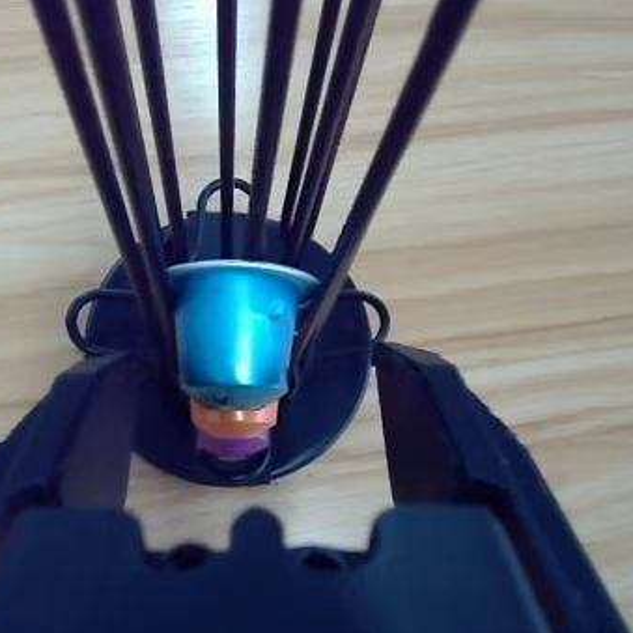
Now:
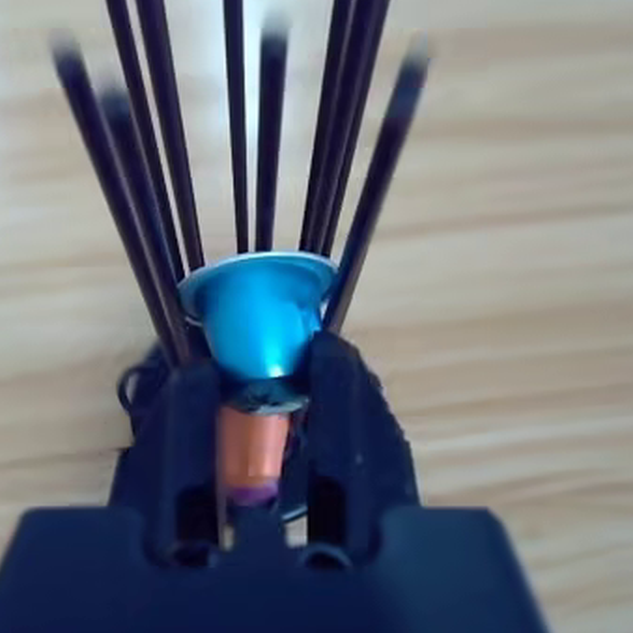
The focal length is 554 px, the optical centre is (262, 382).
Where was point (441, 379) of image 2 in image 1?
[453, 308]
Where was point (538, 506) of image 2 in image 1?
[564, 447]
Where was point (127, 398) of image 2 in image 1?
[80, 333]
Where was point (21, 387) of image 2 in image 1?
out of view
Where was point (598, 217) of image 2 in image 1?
[620, 125]
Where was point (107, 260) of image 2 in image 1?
[60, 172]
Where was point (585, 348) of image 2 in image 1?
[611, 270]
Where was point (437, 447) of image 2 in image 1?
hidden
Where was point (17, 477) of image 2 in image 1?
out of view
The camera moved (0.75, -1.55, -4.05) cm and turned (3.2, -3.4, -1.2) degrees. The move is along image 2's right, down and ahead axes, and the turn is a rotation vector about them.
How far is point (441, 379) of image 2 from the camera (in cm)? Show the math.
In image 1: (453, 308)
Lens distortion: small
Without the rotation = (453, 308) rotated by (-3.2, 3.4, 1.2) degrees = (491, 342)
Shift in x = 491 - 441 = 50 px
Pixels from centre = 491 - 262 = 229 px
Depth = (focal length · move right - pixels from centre · move ahead) / shift = (554 · 0.75 - 229 · (-4.05)) / 50 = (415.5 - (-927.45)) / 50 = 1342.95 / 50 = 26.9 cm
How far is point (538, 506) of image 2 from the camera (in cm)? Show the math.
In image 1: (564, 447)
Lens distortion: small
Without the rotation = (564, 447) rotated by (-3.2, 3.4, 1.2) degrees = (609, 488)
Shift in x = 609 - 538 = 71 px
Pixels from centre = 609 - 262 = 347 px
Depth = (focal length · move right - pixels from centre · move ahead) / shift = (554 · 0.75 - 347 · (-4.05)) / 71 = (415.5 - (-1405.35)) / 71 = 1820.85 / 71 = 25.6 cm
